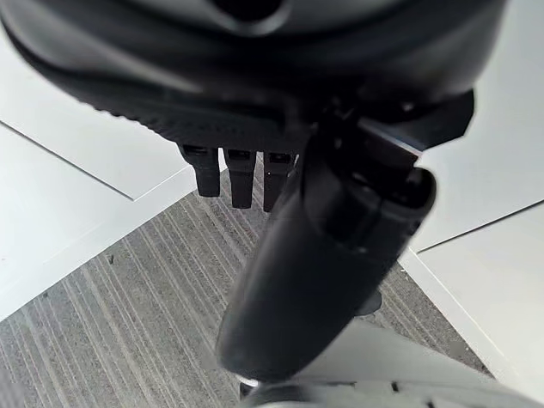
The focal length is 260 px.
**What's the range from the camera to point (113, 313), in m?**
around 0.592 m

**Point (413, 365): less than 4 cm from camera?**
no

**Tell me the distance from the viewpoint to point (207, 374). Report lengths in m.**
around 0.536 m

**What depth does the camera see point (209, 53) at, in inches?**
around 1.9 in

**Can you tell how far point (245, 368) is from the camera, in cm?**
around 7.4 cm

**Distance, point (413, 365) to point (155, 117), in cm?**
around 10.4 cm

